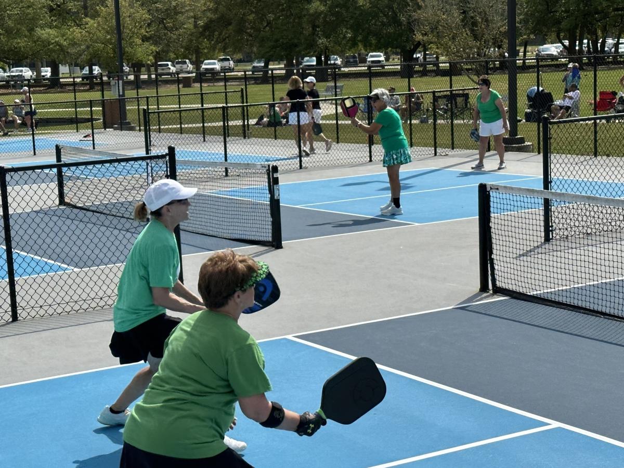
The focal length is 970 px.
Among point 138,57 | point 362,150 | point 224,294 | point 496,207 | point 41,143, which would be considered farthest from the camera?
point 138,57

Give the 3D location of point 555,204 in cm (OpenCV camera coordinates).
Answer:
(381, -46, 1511)

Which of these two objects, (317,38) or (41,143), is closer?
(41,143)

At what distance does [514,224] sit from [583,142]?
36.5 ft

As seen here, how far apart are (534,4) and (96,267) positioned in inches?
2628

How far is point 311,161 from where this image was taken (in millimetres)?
22703

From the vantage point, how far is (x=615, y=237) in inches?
494

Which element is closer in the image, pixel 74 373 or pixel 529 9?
pixel 74 373

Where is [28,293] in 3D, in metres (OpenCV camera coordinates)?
(-3.16, 0.66, 10.77)

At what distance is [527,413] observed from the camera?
21.8 feet

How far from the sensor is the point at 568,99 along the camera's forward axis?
86.2 ft

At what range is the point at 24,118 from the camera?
37.2 metres

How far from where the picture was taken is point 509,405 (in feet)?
22.3

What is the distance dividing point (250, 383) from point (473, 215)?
1114cm

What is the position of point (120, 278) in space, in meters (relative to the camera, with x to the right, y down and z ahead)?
(-1.20, 0.28, 6.04)

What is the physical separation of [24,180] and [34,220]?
592cm

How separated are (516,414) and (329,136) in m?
23.1

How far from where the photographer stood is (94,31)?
65812 mm

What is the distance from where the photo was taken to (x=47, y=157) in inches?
1030

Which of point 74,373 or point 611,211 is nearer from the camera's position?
point 74,373

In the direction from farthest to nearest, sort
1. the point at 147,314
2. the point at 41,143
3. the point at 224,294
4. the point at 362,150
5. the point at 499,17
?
the point at 499,17 → the point at 41,143 → the point at 362,150 → the point at 147,314 → the point at 224,294

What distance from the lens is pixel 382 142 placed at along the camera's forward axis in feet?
48.1

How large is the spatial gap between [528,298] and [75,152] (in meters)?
10.1
